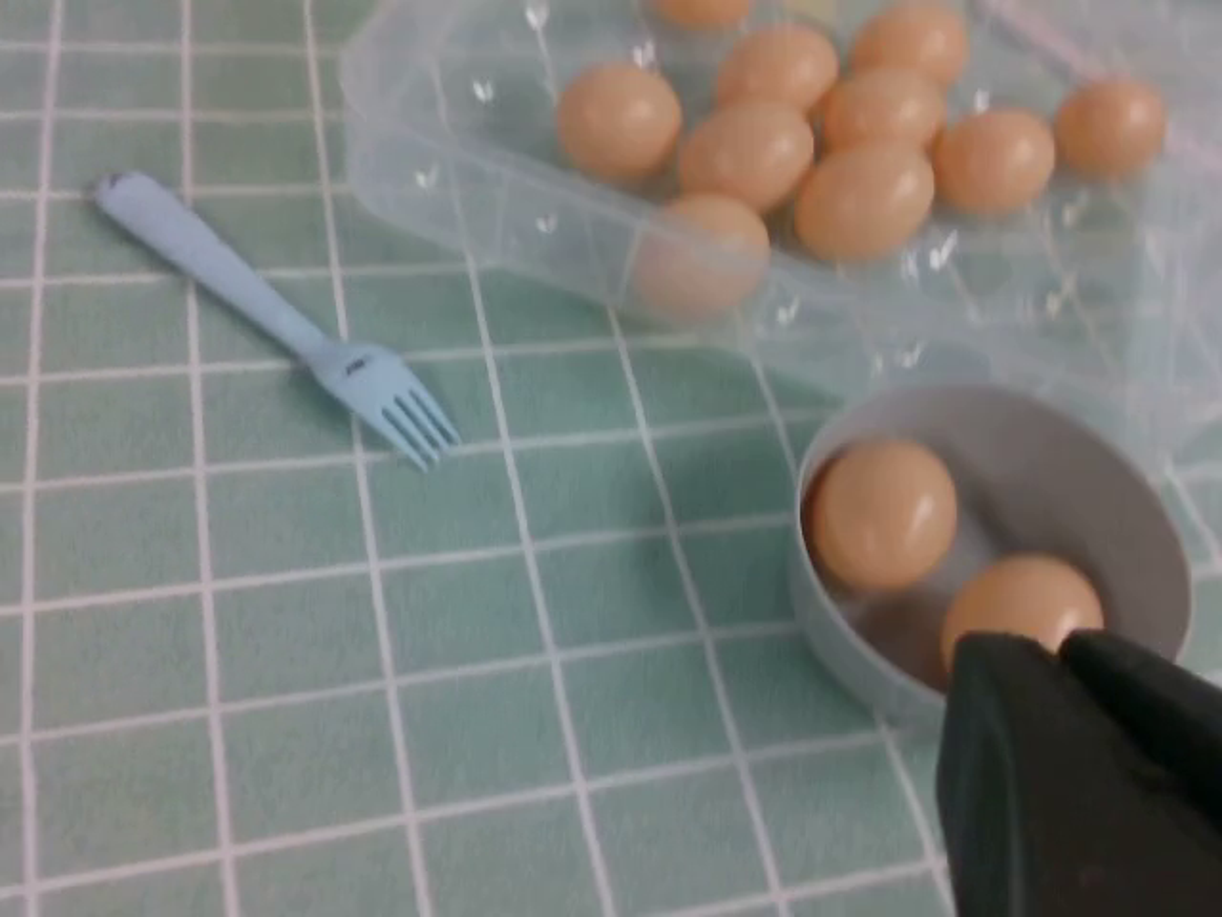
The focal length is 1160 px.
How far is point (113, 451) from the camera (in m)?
0.34
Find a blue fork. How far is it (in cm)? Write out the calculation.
Pixel: (285, 318)
Edges: (116, 176), (452, 447)
Size in pixels = sqrt((452 - 116)**2 + (447 - 176)**2) = 432 px
Physical size ~ 14.2 cm
Distance from the camera = focal length * physical size / size in pixels = 1160 * 14.2 / 432 = 38.1 cm
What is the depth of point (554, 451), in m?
0.36
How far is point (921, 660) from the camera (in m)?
0.34
